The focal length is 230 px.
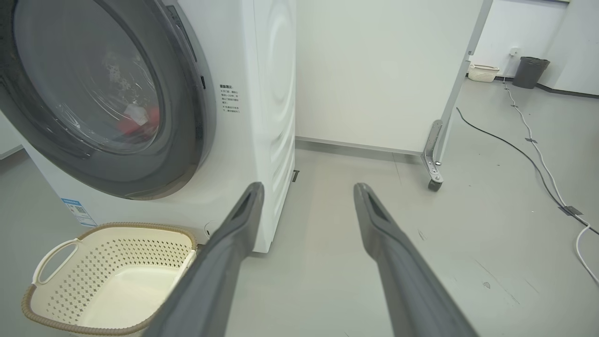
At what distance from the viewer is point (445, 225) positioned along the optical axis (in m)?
0.744

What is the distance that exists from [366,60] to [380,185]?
47.1cm

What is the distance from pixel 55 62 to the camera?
427mm

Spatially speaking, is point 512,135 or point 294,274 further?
point 512,135

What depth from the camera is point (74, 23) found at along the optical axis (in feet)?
1.272

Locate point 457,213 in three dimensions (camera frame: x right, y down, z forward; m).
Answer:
(0.552, 0.161, 0.789)

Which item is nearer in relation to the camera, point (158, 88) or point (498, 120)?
point (158, 88)

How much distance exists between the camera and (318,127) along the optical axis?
1.016m

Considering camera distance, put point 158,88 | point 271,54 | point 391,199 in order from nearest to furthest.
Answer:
1. point 158,88
2. point 271,54
3. point 391,199

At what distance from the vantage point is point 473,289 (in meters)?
0.565

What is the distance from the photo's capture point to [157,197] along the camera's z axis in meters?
0.475

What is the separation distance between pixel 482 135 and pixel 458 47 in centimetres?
81.6

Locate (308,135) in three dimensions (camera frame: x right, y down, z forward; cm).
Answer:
(4.3, -14.8, 104.5)

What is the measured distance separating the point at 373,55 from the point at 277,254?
73.9cm

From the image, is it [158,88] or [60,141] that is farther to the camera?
[60,141]

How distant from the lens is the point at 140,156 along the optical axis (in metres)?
0.451

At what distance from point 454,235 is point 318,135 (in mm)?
629

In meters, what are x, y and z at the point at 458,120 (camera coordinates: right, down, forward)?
(1.046, -0.309, 1.485)

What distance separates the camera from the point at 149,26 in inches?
11.83

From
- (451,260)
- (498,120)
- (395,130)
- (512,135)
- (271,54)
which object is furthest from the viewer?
(498,120)

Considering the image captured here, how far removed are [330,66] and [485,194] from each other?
0.781 meters

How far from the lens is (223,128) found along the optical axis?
0.401 m

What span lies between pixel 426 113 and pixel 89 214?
117.1 centimetres
